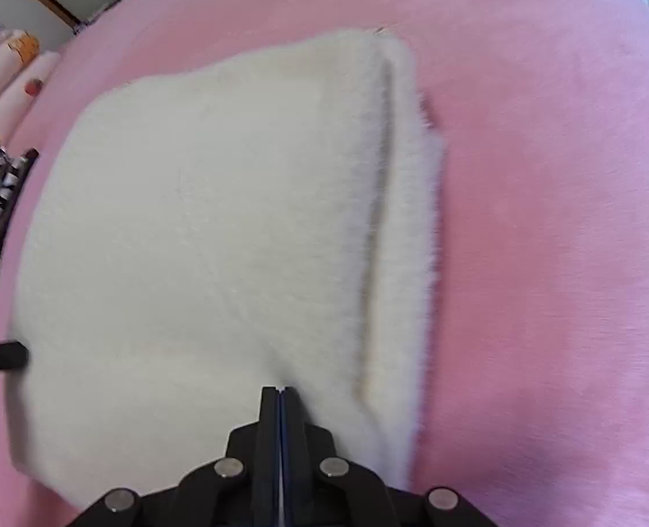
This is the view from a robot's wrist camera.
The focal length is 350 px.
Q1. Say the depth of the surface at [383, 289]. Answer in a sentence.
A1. The distance from the camera to the surface at [383, 289] is 13.1 centimeters.

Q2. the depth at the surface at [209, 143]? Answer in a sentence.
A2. Along the camera's viewing axis, the surface at [209, 143] is 17.7 centimeters out.

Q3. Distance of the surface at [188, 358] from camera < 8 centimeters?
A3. Nope.

